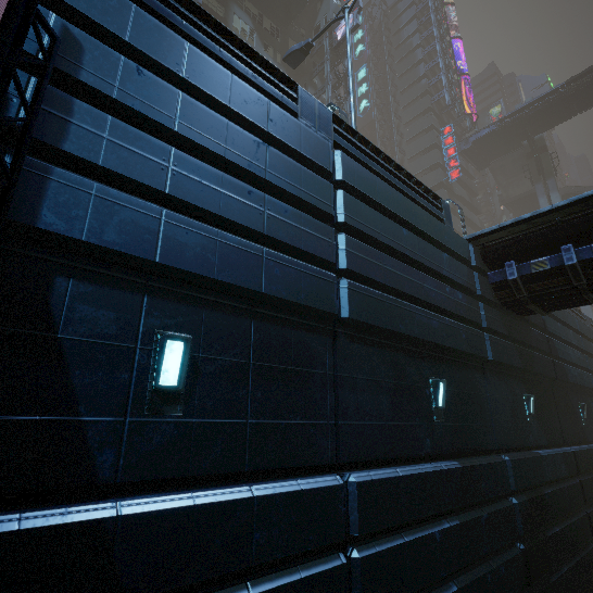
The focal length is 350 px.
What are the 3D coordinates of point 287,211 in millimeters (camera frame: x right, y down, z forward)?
(-169, -1357, 5574)

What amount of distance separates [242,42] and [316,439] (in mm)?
7031

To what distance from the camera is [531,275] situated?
10367mm

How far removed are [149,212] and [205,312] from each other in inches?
53.6

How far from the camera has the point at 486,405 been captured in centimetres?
927

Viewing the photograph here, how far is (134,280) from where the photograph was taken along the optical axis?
384 centimetres

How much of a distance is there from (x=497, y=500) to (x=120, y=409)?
29.4ft

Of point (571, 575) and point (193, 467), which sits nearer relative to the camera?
point (193, 467)

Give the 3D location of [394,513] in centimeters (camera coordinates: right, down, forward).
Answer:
(153, 342, 553)

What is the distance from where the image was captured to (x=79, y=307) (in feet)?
11.1

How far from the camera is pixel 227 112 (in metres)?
5.30

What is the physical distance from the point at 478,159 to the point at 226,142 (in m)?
53.4

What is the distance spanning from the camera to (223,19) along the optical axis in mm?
27811

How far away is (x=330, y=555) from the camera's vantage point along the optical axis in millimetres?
4596

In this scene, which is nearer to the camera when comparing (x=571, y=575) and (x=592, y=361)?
(x=571, y=575)

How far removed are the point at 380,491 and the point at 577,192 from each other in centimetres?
6420

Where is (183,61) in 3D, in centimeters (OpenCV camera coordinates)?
(-162, -331, 487)

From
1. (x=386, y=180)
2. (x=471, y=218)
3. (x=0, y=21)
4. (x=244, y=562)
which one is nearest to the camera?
(x=0, y=21)

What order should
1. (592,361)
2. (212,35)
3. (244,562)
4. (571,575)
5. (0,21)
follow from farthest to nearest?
(592,361) → (571,575) → (212,35) → (244,562) → (0,21)

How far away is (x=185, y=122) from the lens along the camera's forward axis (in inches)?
182

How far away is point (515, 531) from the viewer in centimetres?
816

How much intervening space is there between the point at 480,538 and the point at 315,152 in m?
8.20

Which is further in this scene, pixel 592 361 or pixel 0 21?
pixel 592 361
